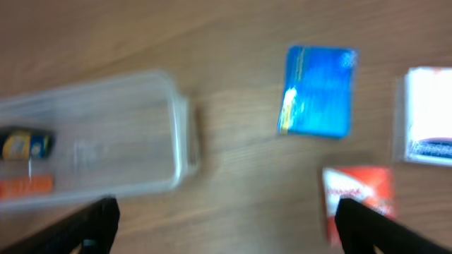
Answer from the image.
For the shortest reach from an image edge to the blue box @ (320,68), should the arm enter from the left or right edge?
Right.
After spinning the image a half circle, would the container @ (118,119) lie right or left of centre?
Right.
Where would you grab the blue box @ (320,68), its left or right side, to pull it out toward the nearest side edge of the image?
Right.
